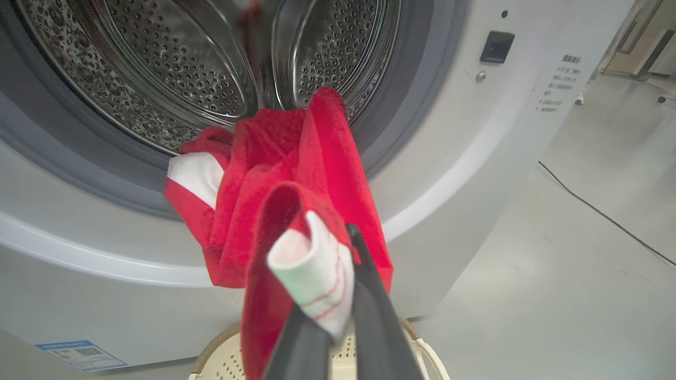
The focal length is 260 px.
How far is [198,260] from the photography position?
27.0 centimetres

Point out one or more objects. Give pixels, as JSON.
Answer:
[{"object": "red jersey", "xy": [311, 274]}]

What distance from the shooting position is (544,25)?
160 mm

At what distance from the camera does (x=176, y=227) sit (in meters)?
0.234

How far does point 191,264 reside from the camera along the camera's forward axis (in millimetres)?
272

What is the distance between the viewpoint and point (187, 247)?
0.830 ft

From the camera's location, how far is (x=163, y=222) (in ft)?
0.747
